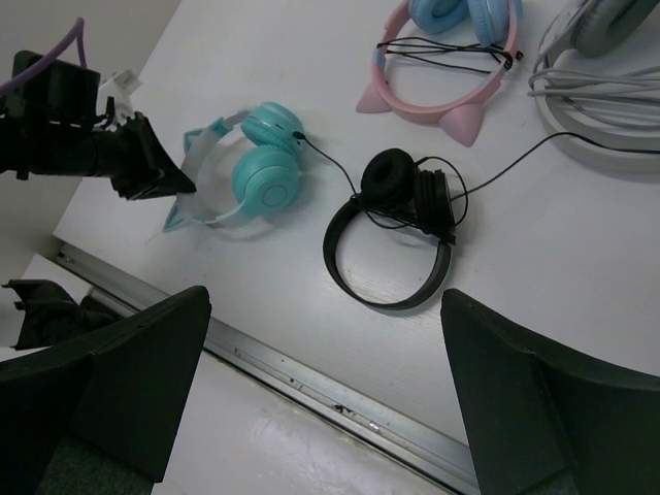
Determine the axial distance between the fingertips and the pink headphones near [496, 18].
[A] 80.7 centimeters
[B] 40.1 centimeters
B
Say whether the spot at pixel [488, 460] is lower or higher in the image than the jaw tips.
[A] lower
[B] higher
A
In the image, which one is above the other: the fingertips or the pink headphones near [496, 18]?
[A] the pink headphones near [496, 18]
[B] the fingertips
A
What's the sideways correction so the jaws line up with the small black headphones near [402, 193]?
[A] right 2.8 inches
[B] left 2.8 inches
A
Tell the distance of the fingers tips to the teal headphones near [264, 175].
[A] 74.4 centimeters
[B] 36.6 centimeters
B
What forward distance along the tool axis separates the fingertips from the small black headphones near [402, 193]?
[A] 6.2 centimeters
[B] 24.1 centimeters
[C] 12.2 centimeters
B
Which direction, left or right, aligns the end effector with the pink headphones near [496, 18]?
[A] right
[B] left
A
